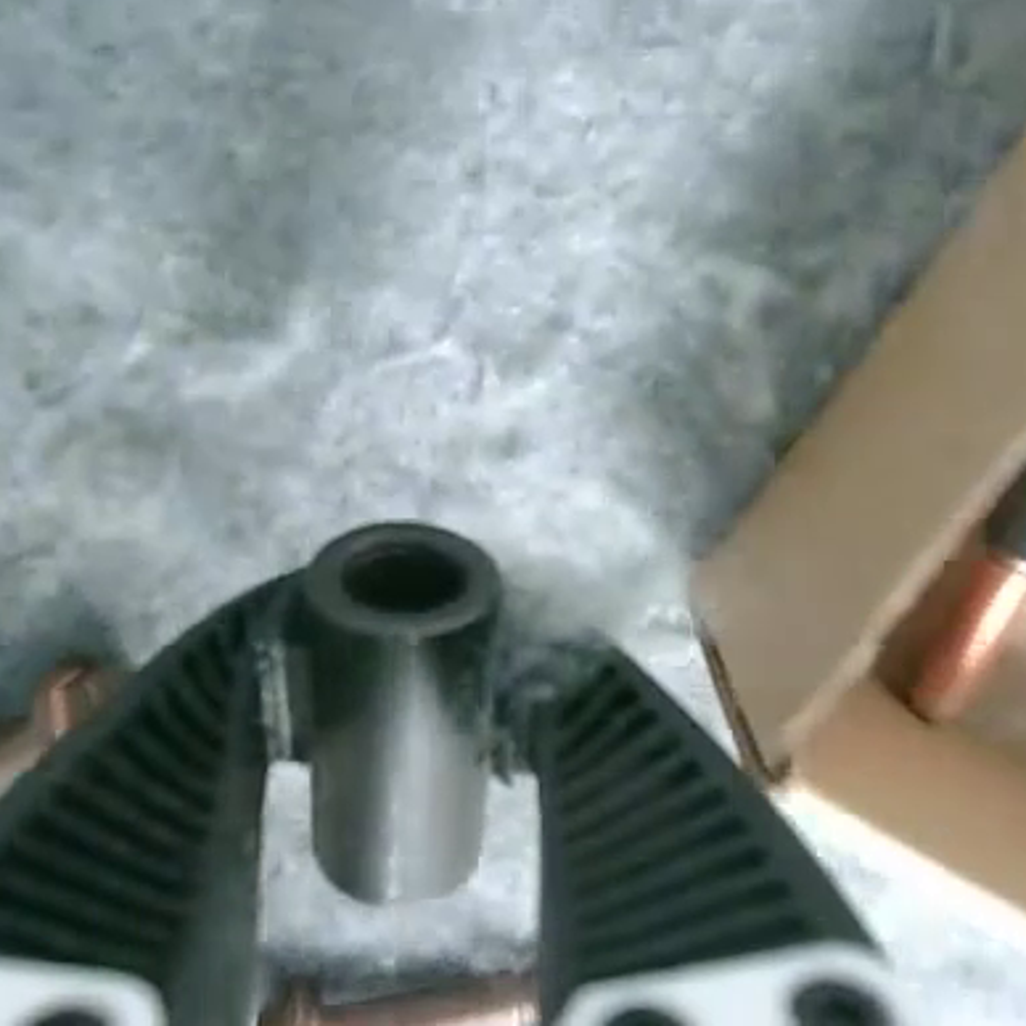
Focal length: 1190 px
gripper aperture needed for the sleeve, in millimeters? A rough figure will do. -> Around 19 mm, I'd say.
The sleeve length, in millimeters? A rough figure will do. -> 37 mm, roughly.
